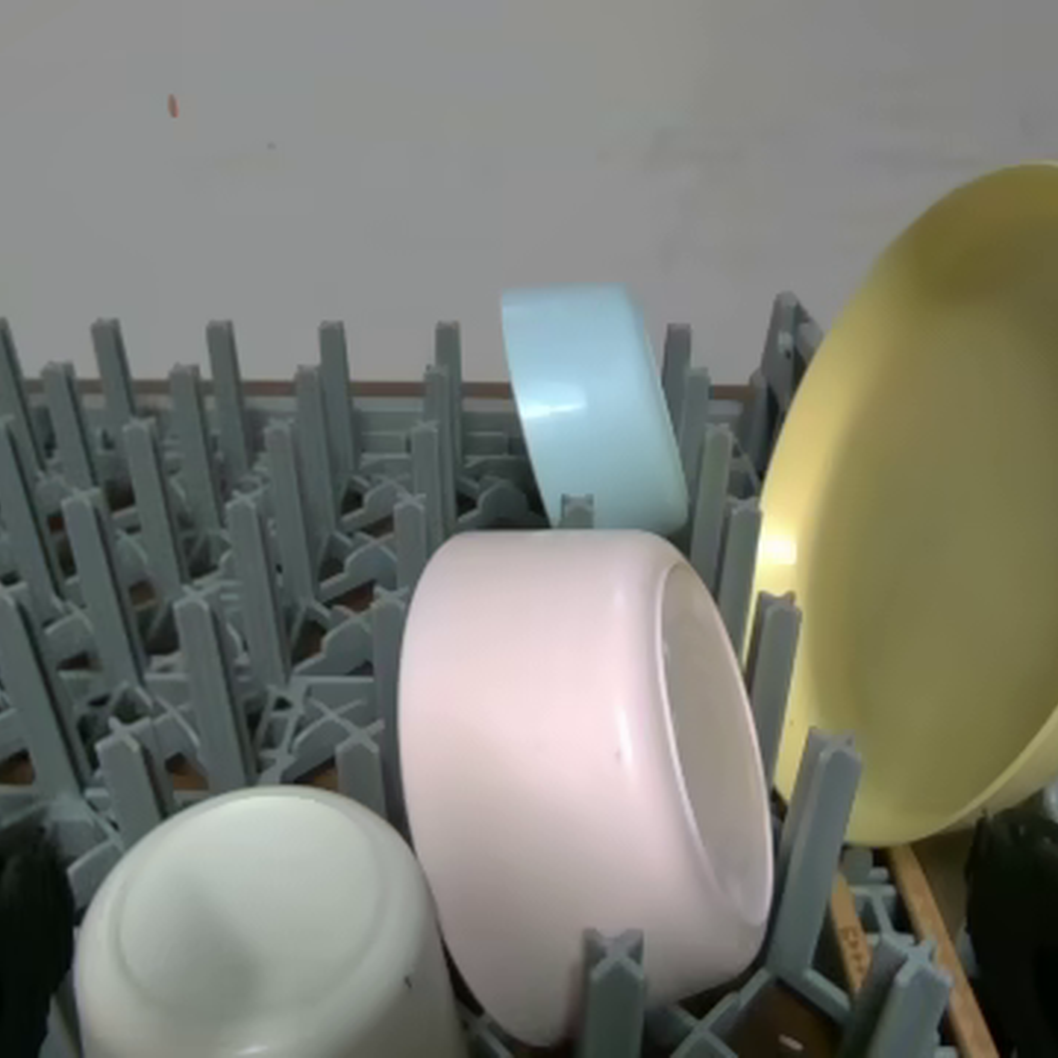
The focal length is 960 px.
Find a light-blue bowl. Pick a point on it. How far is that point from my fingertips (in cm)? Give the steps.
Where the fingertips would meet: pixel (500, 868), depth ≈ 9.5 cm
Light-blue bowl: pixel (589, 412), depth ≈ 31.9 cm
Forward = object depth - fingertip depth = 31.9 - 9.5 = 22.4 cm
Right of the fingertips ≈ 2.7 cm
Down from the fingertips ≈ -7.3 cm
Straight-line distance = √(forward² + right² + down²) = √(22.4² + 2.7² + (-7.3)²) = 23.7 cm
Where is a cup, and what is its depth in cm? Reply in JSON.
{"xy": [254, 927], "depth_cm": 15.2}
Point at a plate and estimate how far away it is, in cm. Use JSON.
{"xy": [1006, 504], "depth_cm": 25.1}
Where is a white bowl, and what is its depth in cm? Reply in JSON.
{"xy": [574, 733], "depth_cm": 17.6}
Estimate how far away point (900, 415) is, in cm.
30.9
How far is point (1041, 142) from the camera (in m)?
0.539
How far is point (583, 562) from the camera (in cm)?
20.6
